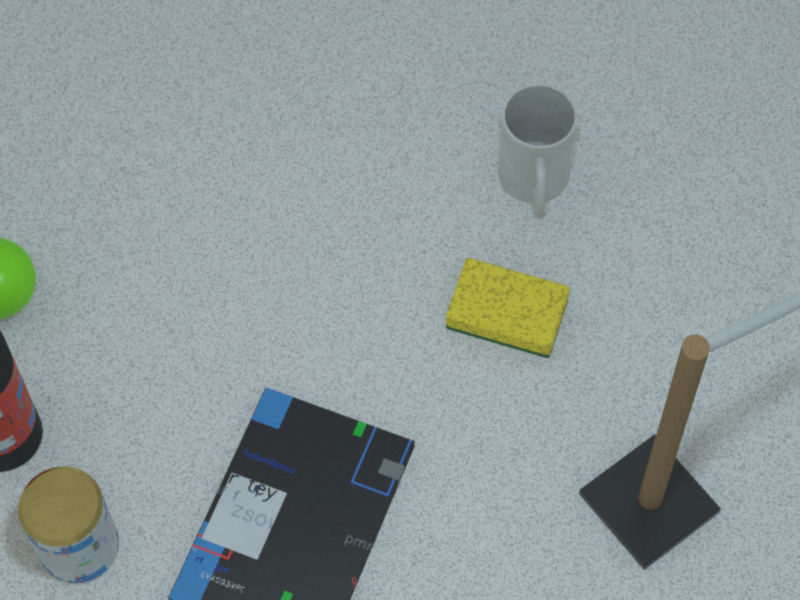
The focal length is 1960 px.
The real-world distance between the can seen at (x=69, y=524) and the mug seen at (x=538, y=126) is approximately 0.6 m.
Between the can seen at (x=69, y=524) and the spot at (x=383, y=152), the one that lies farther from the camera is the spot at (x=383, y=152).
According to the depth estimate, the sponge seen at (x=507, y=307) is 1.9 m from the camera.
